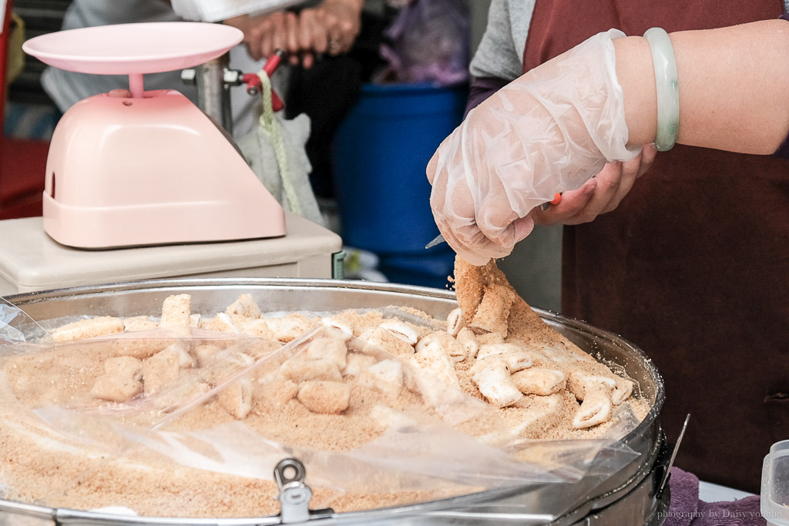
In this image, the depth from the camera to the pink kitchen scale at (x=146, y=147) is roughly 110 cm.
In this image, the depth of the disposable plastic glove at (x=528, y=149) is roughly 89 cm.
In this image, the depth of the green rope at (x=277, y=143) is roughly 133 cm.
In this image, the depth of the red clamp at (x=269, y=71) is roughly 127 cm.
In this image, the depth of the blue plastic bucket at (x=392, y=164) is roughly 185 cm.
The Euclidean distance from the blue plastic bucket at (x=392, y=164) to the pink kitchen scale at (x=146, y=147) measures 78 cm.
